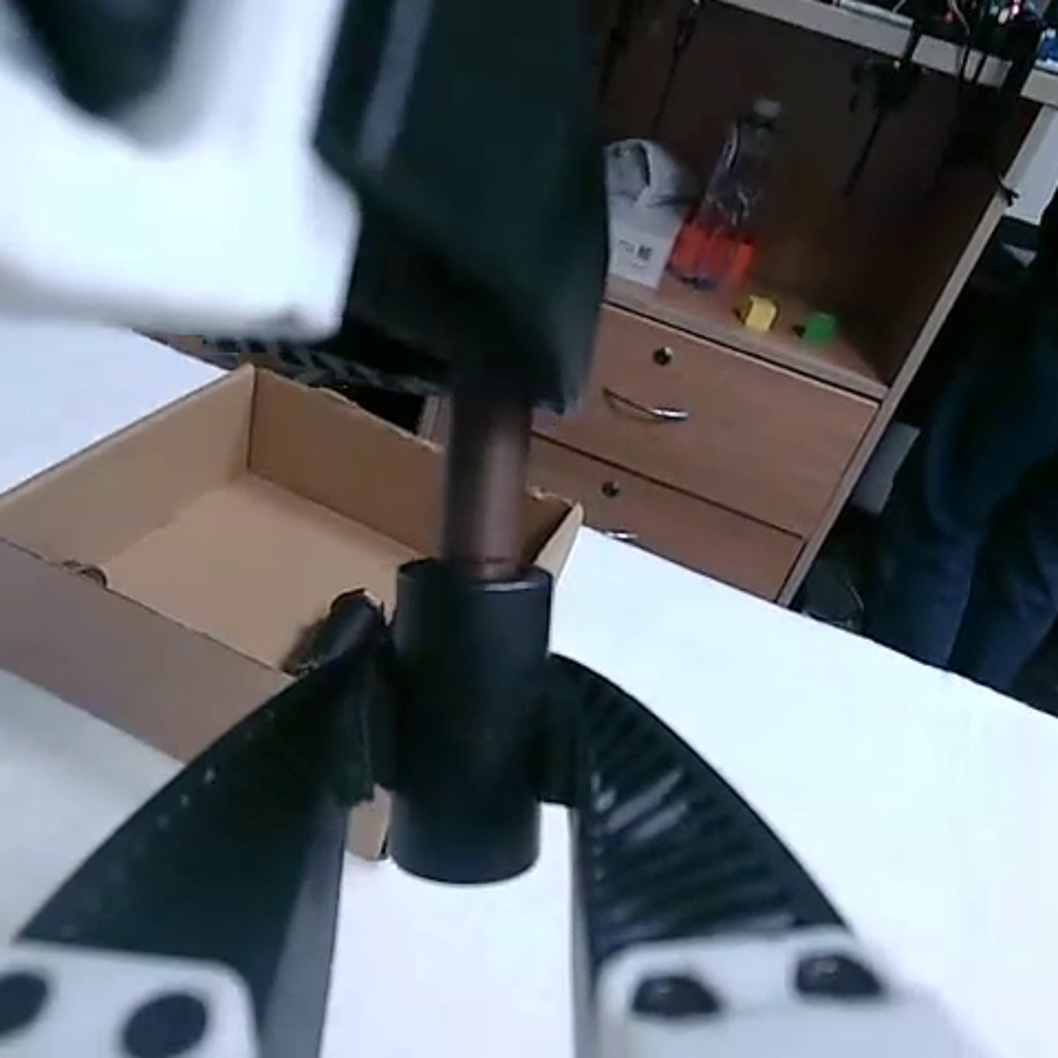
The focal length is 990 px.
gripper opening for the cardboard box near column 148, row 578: 4.0 inches.
